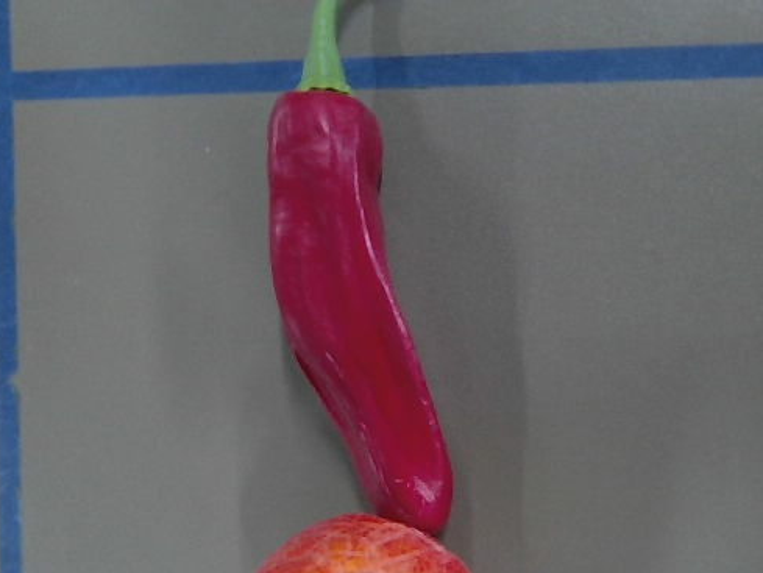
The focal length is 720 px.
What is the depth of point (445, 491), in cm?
22.2
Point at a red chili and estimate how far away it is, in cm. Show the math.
Pixel: (345, 323)
Edge pixels: (275, 290), (388, 266)
Apparent size = sqrt((388 - 275)^2 + (290 - 266)^2) = 116 px
Real size: about 3.3 cm
Depth = focal length * real size / apparent size = 720 * 3.3 / 116 = 20.5 cm
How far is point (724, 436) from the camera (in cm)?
22.7
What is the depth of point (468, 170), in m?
0.232
